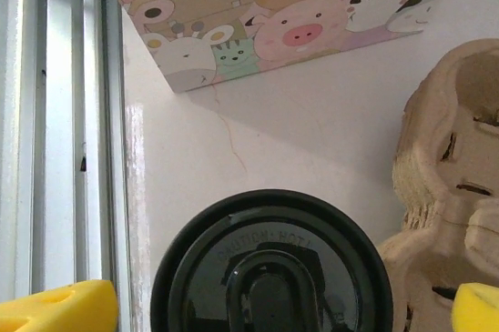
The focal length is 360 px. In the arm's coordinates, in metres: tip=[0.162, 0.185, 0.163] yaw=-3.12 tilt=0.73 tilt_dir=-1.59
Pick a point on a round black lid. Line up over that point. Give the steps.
Round black lid: pixel (272, 297)
Where the gripper would land: (280, 291)
Gap right in the picture ≈ -0.002 m
Gap up in the picture ≈ -0.002 m
Picture right, in the arm's axes = (cos(yaw), sin(yaw)) = (cos(-3.12), sin(-3.12)) = (-1.000, -0.022)
Picture up, in the arm's axes = (-sin(yaw), cos(yaw)) = (0.022, -1.000)
Move = gap right × picture right + gap up × picture up = -0.002 × (-1.000, -0.022) + (-0.002) × (0.022, -1.000) = (0.002, 0.002) m
New position = tip + move = (0.162, 0.185) + (0.002, 0.002) = (0.164, 0.187) m
Distance to move = √(0.002² + 0.002²) = 0.003 m
Lined up before the move (within 0.02 m)? 0.003 < 0.02, so yes
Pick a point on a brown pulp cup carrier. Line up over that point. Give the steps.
Brown pulp cup carrier: pixel (483, 173)
Where the gripper would land: (280, 291)
Gap right in the picture ≈ 0.125 m
Gap up in the picture ≈ 0.063 m
Picture right, in the arm's axes = (cos(yaw), sin(yaw)) = (cos(-3.12), sin(-3.12)) = (-1.000, -0.022)
Picture up, in the arm's axes = (-sin(yaw), cos(yaw)) = (0.022, -1.000)
Move = gap right × picture right + gap up × picture up = 0.125 × (-1.000, -0.022) + 0.063 × (0.022, -1.000) = (-0.124, -0.066) m
New position = tip + move = (0.162, 0.185) + (-0.124, -0.066) = (0.038, 0.119) m
Distance to move = √((-0.124)² + (-0.066)²) = 0.140 m
Lined up before the move (within 0.02 m)? 0.140 ≥ 0.02, so no
